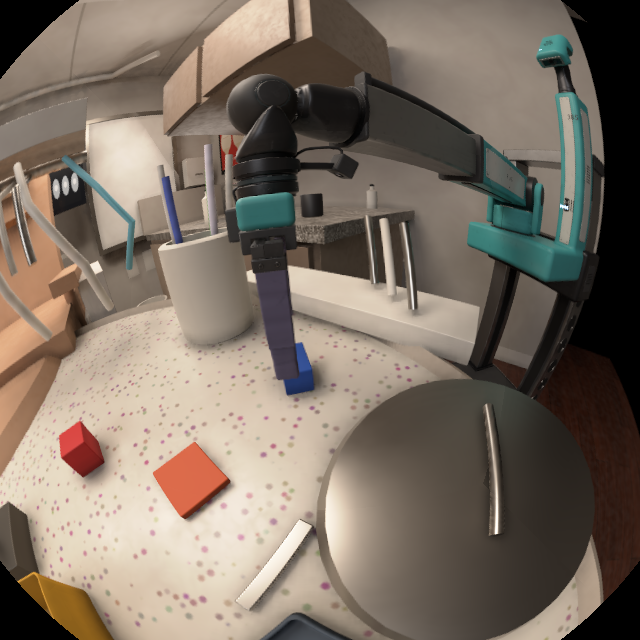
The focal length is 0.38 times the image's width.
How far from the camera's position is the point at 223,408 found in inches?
13.27

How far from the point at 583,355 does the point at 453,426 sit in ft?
8.35

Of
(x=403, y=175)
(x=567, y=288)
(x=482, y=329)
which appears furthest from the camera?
(x=403, y=175)

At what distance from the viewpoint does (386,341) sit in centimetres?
46.3

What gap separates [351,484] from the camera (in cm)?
20.6

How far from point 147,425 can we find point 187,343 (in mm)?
238

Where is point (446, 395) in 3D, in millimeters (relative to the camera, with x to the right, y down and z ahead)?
(179, 107, 298)

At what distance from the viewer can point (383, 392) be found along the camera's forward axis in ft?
1.16

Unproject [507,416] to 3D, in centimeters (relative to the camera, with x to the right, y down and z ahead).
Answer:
(25.8, 13.3, 24.3)

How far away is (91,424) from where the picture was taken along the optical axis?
0.27 metres

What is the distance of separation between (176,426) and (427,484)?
348 millimetres

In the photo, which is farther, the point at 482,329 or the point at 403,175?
the point at 403,175

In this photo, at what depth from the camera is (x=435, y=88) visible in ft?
2.94

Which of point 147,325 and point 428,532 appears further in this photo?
point 147,325

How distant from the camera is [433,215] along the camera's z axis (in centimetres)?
136.9

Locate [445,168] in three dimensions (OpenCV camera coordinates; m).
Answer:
(0.204, -0.246, 0.302)

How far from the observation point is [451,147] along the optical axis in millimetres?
260

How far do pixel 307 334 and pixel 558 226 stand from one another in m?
0.78

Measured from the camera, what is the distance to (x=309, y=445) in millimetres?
281

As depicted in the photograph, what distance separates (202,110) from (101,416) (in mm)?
1737

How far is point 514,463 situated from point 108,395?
678 millimetres

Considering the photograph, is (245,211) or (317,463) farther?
(317,463)

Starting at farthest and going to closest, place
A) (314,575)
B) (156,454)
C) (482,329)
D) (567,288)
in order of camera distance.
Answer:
(482,329), (567,288), (156,454), (314,575)
